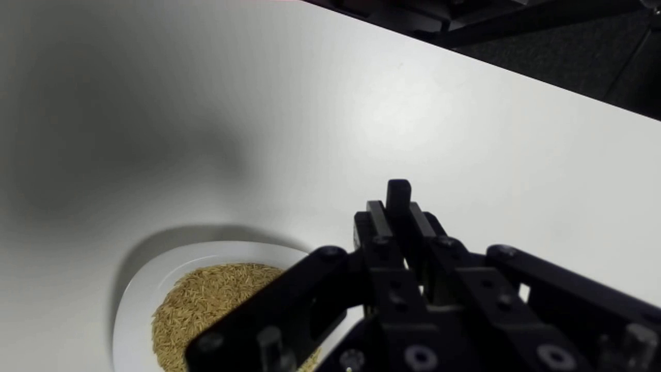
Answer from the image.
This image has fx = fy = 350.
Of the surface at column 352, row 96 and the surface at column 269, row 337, the surface at column 352, row 96 is lower.
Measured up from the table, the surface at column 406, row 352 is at 10.2 inches.
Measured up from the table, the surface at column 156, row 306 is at 0.8 inches.
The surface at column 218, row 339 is 9.5 inches above the table.
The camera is 12.4 inches above the table.
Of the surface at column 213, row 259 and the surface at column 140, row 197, the surface at column 213, row 259 is higher.
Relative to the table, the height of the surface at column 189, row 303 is 0.6 inches.
